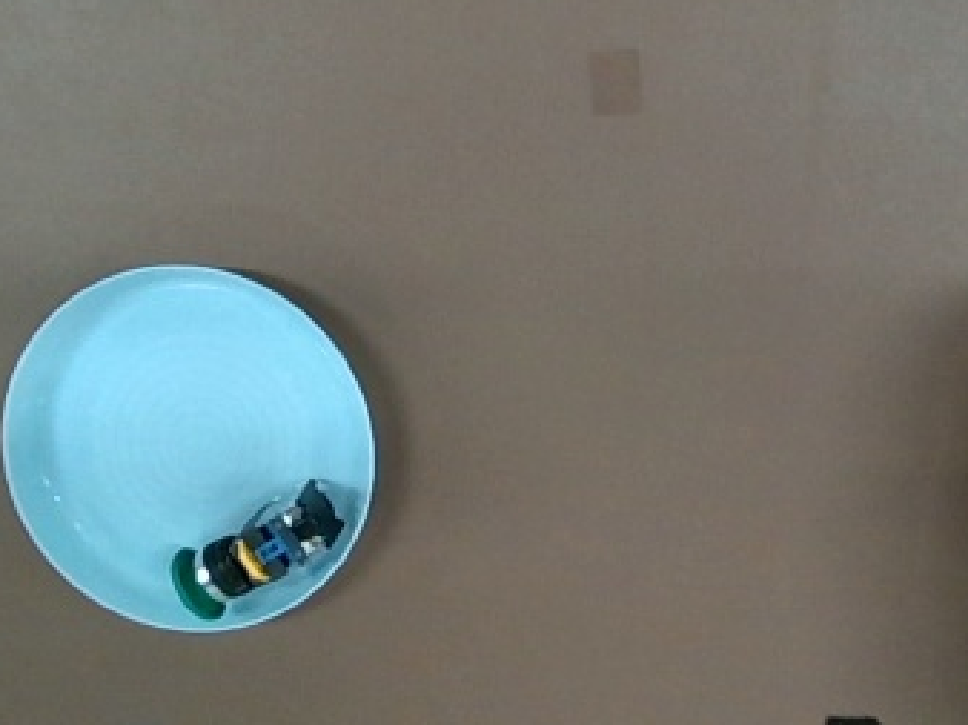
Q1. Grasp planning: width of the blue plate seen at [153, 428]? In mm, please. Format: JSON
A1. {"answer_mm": 186}

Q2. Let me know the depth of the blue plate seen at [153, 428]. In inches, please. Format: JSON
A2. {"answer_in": 21.9}

